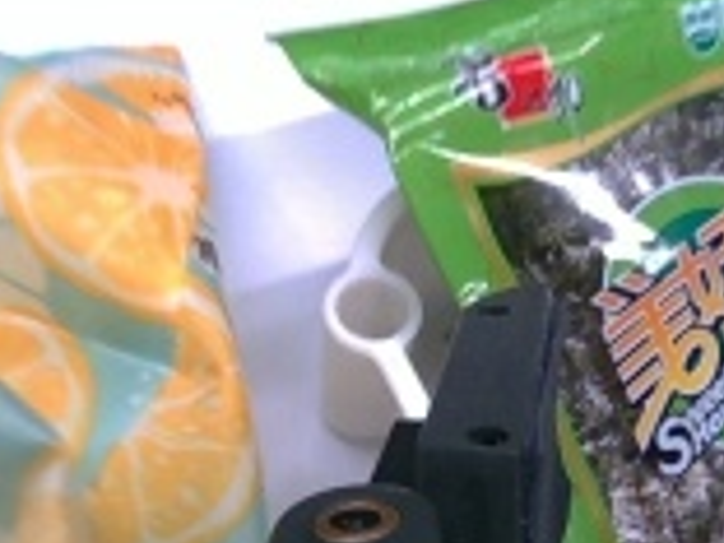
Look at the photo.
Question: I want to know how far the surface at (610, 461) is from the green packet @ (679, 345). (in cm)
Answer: 2.6 centimeters

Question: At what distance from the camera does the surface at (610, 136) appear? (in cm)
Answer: 17.7 centimeters

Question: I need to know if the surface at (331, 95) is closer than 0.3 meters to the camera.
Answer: yes

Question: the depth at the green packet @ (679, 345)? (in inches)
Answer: 6.8 inches

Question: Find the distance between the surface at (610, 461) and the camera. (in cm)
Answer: 16.3 centimeters

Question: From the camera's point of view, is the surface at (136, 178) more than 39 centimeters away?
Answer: no

